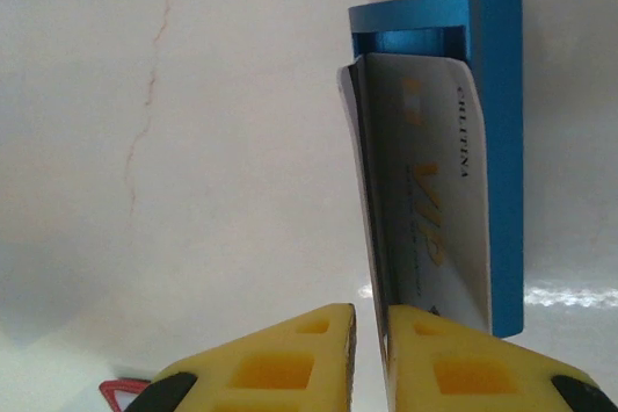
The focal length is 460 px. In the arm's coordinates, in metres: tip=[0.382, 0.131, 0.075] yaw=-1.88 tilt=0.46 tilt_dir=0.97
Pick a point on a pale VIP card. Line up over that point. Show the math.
Pale VIP card: at (443, 196)
Where the gripper would land: (411, 269)
Offset right in the image ≈ 0.008 m
Offset up in the image ≈ 0.024 m
Image right, in the arm's axes = (cos(yaw), sin(yaw)) = (cos(-1.88), sin(-1.88)) = (-0.304, -0.953)
Image up, in the arm's axes = (-sin(yaw), cos(yaw)) = (0.953, -0.304)
Move = offset right · image right + offset up · image up = 0.008 · (-0.304, -0.953) + 0.024 · (0.953, -0.304) = (0.020, -0.015) m
Goal = tip + move = (0.382, 0.131) + (0.020, -0.015) = (0.402, 0.116) m
Distance to move = √(0.020² + (-0.015)²) = 0.025 m
Already lined up (within 0.02 m)? 0.025 ≥ 0.02, so no
